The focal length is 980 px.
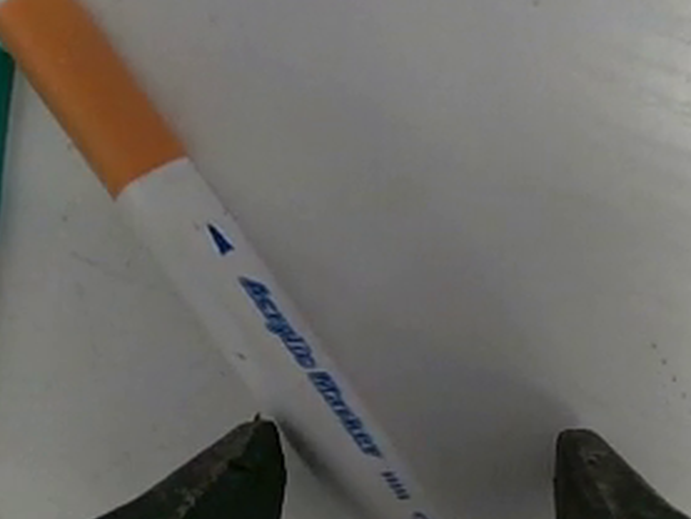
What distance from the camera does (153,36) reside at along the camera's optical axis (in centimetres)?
14.9

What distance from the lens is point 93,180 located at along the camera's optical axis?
0.155m

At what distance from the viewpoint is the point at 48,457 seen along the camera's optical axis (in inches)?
6.50

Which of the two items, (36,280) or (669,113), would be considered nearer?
(669,113)

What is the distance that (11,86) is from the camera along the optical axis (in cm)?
15.3

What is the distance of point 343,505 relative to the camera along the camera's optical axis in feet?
0.507

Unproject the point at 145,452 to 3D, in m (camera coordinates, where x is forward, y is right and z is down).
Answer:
(0.161, -0.032, 0.032)

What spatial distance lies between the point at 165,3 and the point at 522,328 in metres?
0.070

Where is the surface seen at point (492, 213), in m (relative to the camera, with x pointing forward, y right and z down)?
(0.142, 0.022, -0.007)

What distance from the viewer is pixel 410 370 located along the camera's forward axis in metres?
0.149

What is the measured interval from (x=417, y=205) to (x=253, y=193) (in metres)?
0.025

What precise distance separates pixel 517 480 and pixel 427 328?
2.8 cm

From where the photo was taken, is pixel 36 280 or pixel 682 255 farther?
pixel 36 280

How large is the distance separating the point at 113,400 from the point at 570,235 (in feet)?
0.253

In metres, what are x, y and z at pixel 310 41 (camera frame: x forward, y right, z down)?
(0.144, -0.005, -0.031)

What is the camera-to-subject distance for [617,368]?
14.2 cm

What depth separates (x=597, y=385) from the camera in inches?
5.62

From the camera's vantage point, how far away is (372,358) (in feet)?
0.492

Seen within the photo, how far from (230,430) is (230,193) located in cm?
3.5

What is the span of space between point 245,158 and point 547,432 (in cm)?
6.1
